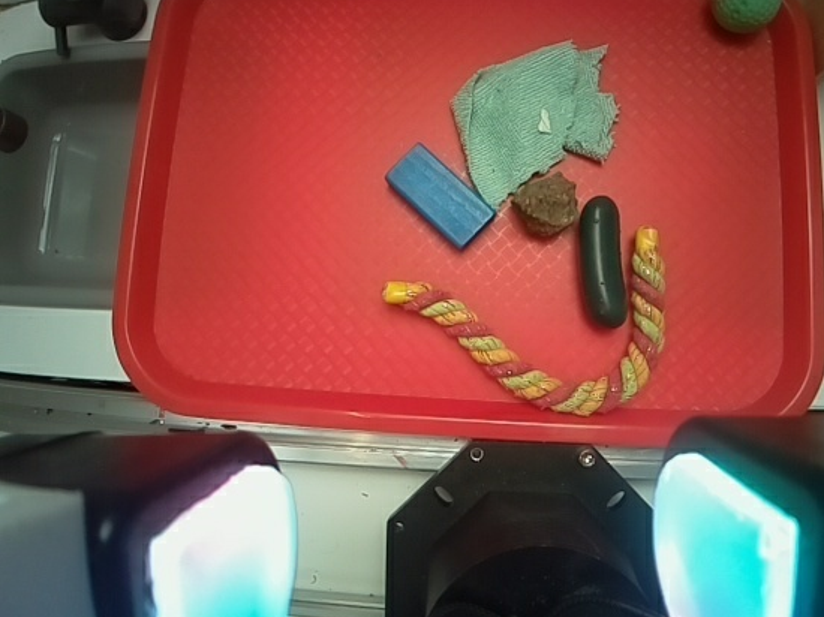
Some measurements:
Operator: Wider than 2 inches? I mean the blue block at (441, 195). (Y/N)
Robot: N.
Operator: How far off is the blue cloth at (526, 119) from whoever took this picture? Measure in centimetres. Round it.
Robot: 29 centimetres.
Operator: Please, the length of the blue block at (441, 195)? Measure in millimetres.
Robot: 63 millimetres.
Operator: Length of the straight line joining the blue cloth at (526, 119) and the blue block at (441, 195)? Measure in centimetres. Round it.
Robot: 7 centimetres.
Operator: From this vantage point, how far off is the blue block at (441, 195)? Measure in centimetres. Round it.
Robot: 28 centimetres.
